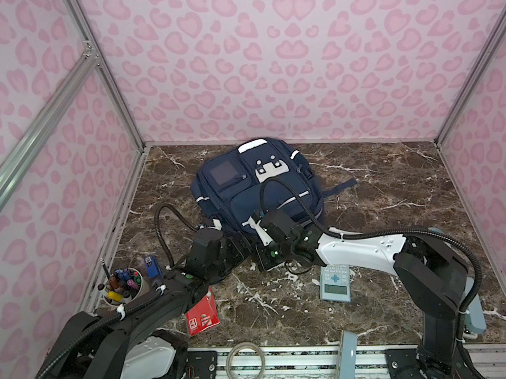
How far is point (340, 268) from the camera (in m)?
0.89
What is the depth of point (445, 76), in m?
1.06
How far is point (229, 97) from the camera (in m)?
1.11
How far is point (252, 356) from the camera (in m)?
0.78
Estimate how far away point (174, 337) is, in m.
0.67
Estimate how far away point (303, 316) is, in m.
0.82
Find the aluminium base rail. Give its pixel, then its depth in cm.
(286, 367), 76.2 cm
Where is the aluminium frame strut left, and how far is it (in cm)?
(8, 171), 63.9 cm
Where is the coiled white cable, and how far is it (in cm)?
(250, 345), 76.6 cm
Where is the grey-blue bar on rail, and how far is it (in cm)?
(349, 339), 75.6 cm
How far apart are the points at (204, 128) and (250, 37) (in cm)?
41.3
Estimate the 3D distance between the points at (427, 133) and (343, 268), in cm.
69.2
